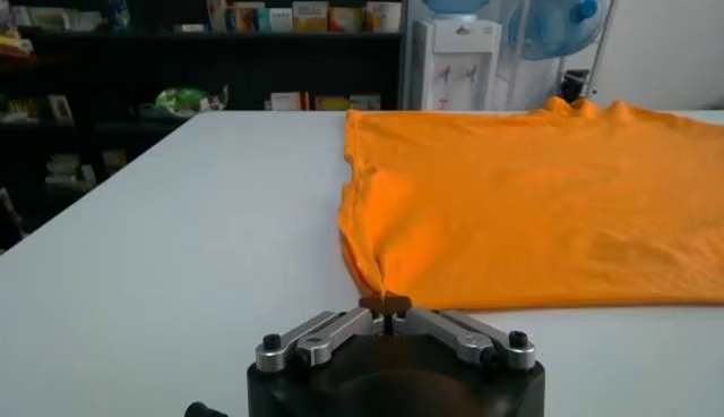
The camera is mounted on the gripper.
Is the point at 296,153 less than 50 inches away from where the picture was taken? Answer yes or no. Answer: Yes.
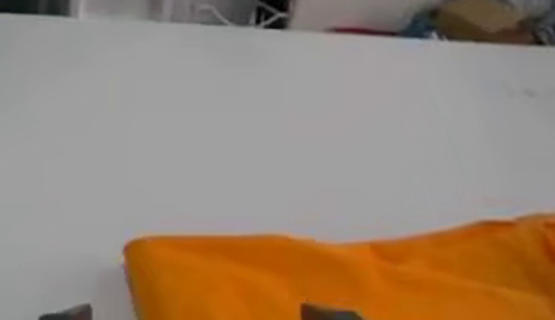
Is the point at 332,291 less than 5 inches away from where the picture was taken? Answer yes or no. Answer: No.
